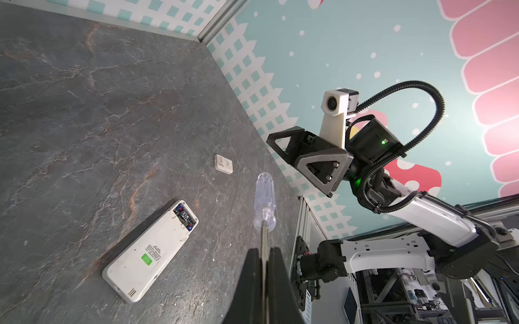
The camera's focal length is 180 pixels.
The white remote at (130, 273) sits 23 cm from the camera.
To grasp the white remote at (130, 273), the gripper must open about 5 cm.
